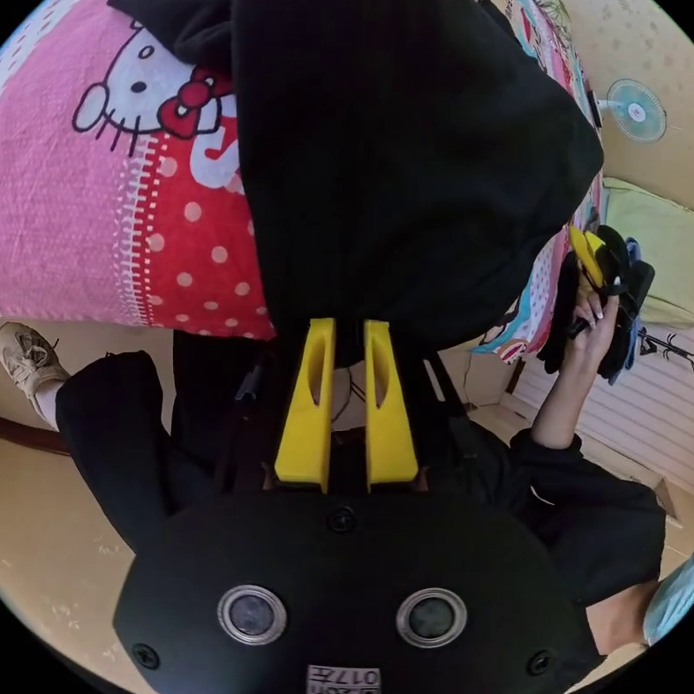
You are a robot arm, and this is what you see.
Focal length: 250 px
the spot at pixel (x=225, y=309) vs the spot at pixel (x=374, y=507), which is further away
spot at pixel (x=225, y=309)
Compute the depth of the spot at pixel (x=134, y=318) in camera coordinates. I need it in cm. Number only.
10.8
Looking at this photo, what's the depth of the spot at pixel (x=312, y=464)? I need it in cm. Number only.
6.6
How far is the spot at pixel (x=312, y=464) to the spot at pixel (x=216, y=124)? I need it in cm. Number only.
12.5
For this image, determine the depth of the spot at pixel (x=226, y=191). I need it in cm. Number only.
8.1
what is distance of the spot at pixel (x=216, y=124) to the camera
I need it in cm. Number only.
6.4
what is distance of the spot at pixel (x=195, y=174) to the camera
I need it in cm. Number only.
7.2
